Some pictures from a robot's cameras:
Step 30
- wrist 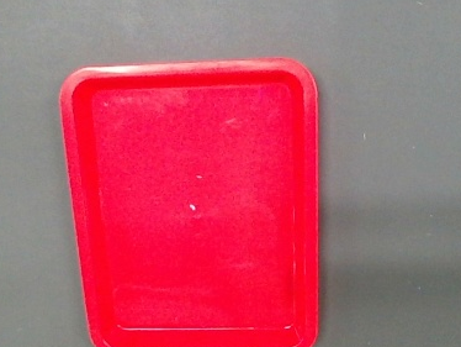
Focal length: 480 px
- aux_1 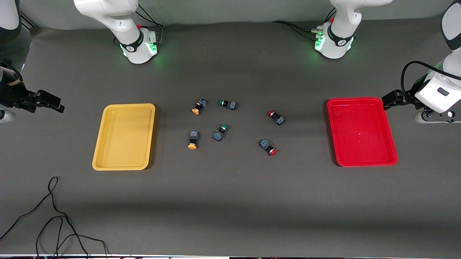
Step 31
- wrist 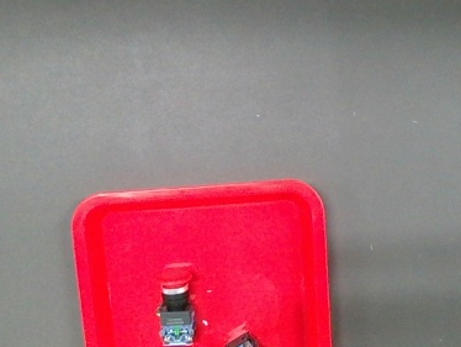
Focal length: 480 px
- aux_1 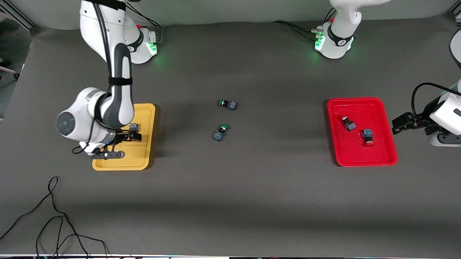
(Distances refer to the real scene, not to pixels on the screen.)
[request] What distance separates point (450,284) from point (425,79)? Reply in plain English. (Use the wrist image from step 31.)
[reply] A straight line from point (450,284) to point (425,79) would be 22.6 centimetres long.
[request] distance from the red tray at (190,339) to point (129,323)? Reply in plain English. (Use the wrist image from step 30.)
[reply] The vector from the red tray at (190,339) to point (129,323) has a length of 7.9 centimetres.
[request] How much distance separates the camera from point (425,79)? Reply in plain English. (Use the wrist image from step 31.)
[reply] Measured from the camera, point (425,79) is 50.6 centimetres away.
